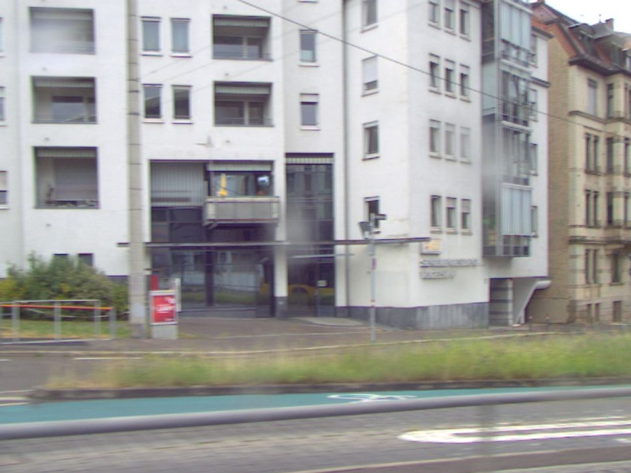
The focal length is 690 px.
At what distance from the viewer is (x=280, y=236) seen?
30.5 metres

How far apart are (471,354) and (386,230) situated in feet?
62.0

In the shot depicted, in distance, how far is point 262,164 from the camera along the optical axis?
3074cm

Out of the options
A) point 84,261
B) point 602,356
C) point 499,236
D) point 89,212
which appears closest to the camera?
point 602,356

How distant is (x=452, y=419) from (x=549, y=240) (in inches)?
1458

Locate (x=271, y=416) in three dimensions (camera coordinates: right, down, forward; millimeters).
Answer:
(-536, 2067, 8047)

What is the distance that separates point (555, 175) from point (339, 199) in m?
17.2

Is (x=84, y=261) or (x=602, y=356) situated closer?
(x=602, y=356)

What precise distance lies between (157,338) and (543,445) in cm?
1379

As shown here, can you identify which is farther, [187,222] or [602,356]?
[187,222]

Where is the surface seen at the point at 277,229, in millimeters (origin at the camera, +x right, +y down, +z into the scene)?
(-1739, -251, 30505)

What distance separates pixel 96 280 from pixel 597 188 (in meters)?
32.6

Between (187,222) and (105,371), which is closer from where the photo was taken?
(105,371)

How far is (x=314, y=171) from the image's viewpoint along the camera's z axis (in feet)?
106

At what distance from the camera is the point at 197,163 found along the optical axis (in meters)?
30.6

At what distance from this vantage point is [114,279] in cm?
2846

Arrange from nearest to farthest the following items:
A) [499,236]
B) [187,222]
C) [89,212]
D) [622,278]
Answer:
[89,212]
[187,222]
[499,236]
[622,278]

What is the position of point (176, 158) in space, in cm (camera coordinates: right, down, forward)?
(-611, -328, 2986)

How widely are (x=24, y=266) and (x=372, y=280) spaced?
15.1m

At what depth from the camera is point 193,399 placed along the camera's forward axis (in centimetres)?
898

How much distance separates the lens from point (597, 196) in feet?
148

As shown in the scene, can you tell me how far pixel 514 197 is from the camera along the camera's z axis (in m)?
35.1

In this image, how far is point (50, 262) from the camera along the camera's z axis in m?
26.1
